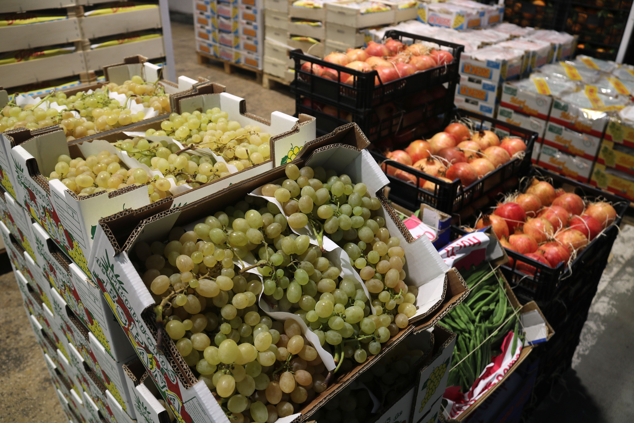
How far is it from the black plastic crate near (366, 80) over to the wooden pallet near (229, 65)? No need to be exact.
2.8 meters
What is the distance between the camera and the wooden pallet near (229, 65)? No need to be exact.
4.5 meters
